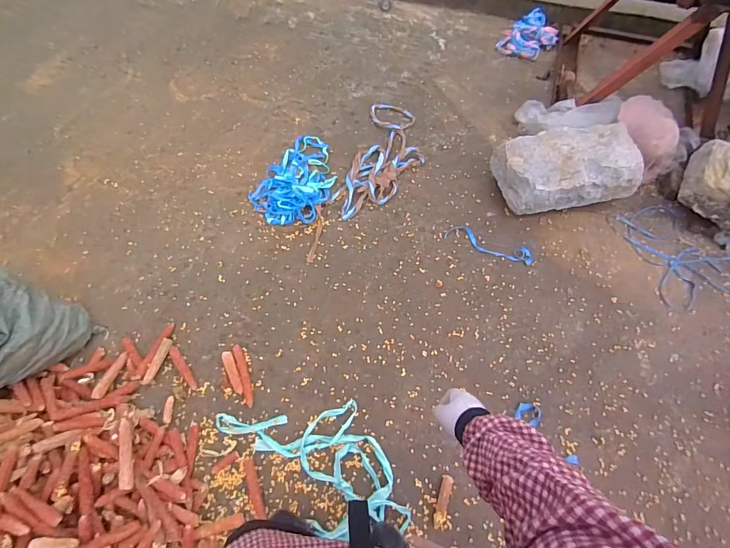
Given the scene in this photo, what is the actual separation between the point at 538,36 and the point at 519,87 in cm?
48.3

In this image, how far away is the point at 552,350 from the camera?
1.44m

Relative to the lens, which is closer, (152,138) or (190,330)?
(190,330)

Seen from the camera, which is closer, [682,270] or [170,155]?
[682,270]

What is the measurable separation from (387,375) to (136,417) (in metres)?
0.85

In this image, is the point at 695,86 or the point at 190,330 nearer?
the point at 190,330

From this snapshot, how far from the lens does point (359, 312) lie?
150.3cm

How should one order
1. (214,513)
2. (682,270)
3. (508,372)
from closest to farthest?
(214,513)
(508,372)
(682,270)

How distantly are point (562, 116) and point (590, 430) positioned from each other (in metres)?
1.34

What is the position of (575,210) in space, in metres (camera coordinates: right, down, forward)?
(0.926, -0.279, 1.726)

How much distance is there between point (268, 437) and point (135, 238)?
1017 mm

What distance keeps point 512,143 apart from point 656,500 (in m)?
1.34

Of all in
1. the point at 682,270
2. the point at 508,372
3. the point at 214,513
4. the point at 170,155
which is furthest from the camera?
the point at 170,155

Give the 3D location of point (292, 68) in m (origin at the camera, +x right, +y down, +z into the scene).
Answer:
(-0.407, -1.150, 2.197)

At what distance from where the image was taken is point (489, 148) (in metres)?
1.88

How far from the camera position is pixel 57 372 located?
138.0cm

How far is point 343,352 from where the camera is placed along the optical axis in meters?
1.42

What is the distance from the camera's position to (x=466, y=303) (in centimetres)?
150.7

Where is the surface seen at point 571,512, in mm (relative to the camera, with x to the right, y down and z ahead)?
(160, 185, 304)

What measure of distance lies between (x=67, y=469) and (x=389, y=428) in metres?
0.96

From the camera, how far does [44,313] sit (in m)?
1.31

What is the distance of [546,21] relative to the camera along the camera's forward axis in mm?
2335

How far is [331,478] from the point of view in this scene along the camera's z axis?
125.0 cm
